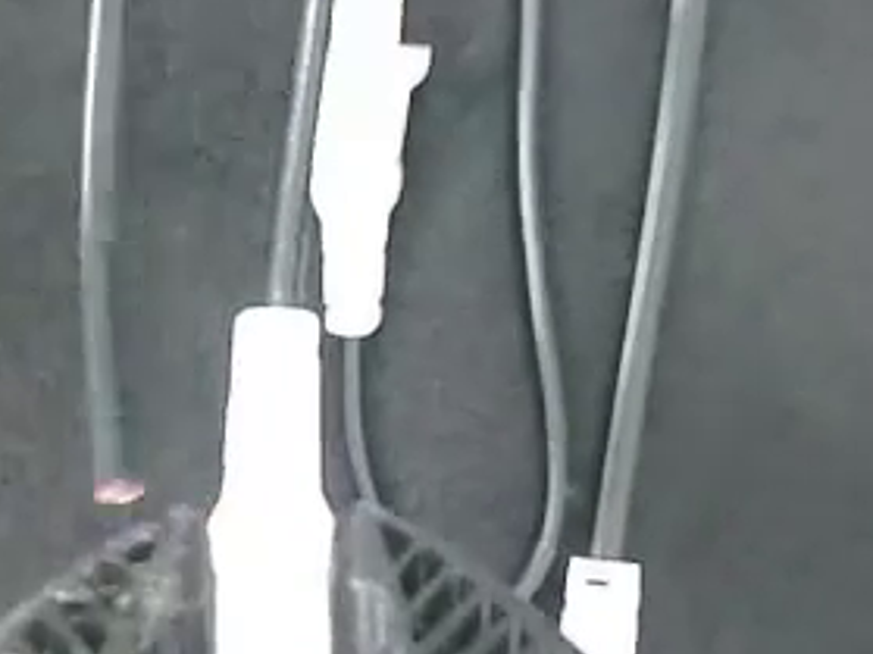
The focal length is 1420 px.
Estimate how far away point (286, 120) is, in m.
0.194
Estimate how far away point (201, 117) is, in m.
0.193
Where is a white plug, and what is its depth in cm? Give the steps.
Pixel: (377, 76)
Edge pixels: (320, 121), (401, 131)
Size in the image = sqrt((401 - 320)^2 + (131 - 121)^2) = 82 px
Actual size: about 1.1 cm
Distance from the camera = focal length * actual size / size in the image = 1420 * 1.1 / 82 = 19.0 cm
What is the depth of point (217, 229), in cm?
19.6
